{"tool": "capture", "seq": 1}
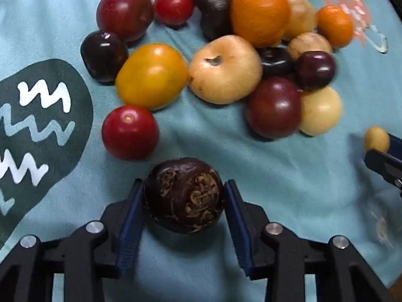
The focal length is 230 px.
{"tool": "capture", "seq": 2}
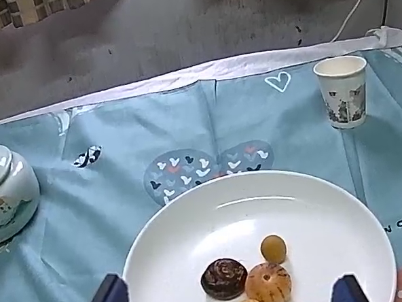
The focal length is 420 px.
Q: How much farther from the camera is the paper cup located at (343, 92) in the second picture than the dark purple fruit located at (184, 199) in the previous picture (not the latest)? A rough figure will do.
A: 42 cm
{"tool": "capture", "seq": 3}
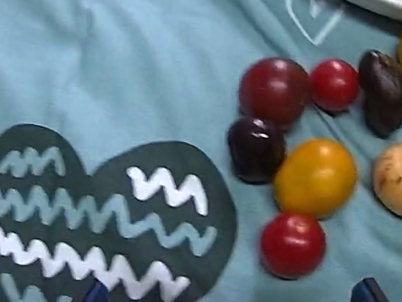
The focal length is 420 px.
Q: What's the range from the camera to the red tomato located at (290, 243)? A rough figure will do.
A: 18 cm
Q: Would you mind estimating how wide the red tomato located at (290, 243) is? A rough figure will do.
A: 3 cm
